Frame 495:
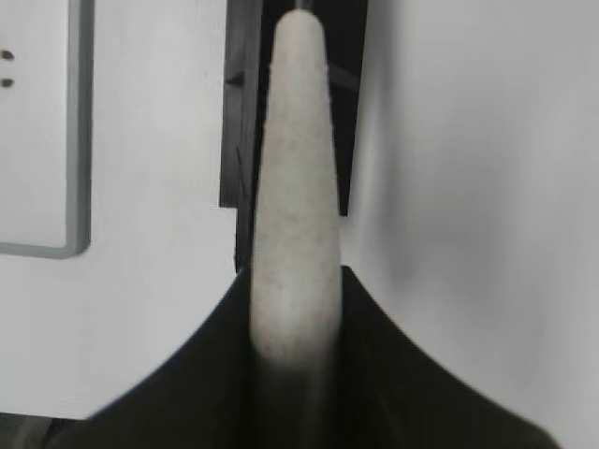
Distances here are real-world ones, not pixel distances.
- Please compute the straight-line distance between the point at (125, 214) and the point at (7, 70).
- around 104 millimeters
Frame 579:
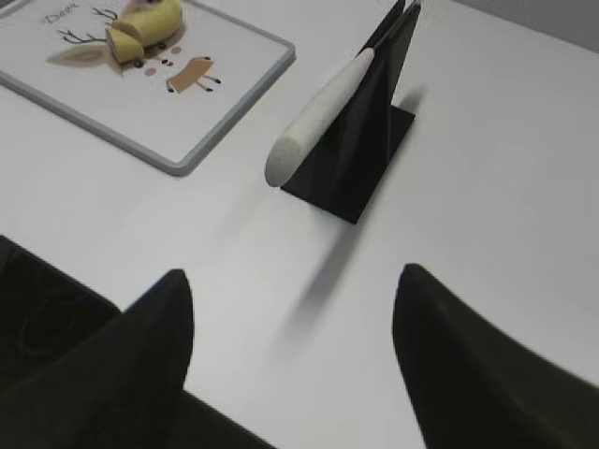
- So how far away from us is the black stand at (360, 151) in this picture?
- around 437 millimeters
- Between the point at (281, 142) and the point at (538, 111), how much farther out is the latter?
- around 256 millimeters
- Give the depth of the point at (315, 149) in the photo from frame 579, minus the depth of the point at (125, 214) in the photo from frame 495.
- 73 millimeters
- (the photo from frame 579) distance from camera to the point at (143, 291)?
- around 362 millimeters
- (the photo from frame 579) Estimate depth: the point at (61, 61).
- around 491 millimeters
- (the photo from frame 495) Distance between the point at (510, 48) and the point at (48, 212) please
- around 289 millimeters
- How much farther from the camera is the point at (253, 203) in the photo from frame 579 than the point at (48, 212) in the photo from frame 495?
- 135 millimeters
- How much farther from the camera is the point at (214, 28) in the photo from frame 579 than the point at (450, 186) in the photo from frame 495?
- 261 millimeters
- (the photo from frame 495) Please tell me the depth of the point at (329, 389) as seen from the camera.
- around 83 millimeters
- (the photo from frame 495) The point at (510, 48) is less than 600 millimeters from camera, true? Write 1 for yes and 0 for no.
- 1
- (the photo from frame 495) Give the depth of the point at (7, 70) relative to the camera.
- around 265 millimeters
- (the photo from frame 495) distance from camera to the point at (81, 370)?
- around 311 millimeters
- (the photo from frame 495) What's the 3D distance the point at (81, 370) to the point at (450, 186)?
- around 270 millimeters
